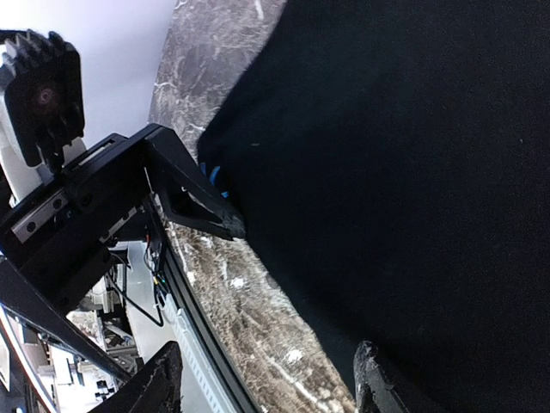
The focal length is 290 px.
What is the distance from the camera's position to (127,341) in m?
2.897

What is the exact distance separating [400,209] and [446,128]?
0.135 ft

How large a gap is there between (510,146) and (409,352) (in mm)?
99

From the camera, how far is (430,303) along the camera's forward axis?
0.108 meters

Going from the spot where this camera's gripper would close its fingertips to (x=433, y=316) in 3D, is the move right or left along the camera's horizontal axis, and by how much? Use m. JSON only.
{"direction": "right", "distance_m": 0.071}

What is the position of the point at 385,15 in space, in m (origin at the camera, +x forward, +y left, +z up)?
(0.119, -0.060, 0.097)

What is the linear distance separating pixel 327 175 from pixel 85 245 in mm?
148

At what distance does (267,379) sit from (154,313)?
1.241 ft

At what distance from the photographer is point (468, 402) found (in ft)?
0.283

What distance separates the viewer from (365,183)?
0.452 ft

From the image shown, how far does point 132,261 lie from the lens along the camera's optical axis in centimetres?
69.7

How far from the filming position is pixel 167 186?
0.570 feet

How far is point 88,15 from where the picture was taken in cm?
41.1

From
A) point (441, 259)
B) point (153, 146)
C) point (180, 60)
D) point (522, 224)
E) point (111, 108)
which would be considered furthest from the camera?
point (111, 108)

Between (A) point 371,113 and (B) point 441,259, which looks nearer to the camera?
(B) point 441,259

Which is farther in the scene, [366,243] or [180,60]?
[180,60]

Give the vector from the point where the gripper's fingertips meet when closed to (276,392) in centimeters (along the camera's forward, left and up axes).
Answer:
(12.9, -0.7, -11.0)

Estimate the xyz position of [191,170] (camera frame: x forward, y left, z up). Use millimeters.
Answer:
(156, 41, 20)

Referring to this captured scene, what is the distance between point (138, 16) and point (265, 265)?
543 mm

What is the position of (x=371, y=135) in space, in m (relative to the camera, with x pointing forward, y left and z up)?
(0.133, -0.050, 0.034)

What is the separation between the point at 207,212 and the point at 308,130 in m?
0.076

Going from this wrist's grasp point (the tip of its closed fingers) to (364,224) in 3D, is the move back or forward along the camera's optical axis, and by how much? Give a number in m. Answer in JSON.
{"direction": "forward", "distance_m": 0.046}

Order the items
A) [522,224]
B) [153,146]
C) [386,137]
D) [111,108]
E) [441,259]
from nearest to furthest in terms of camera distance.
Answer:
[522,224], [441,259], [386,137], [153,146], [111,108]

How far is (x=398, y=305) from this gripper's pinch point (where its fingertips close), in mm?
67

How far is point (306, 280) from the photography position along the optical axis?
0.584 feet

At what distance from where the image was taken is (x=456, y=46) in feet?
0.307
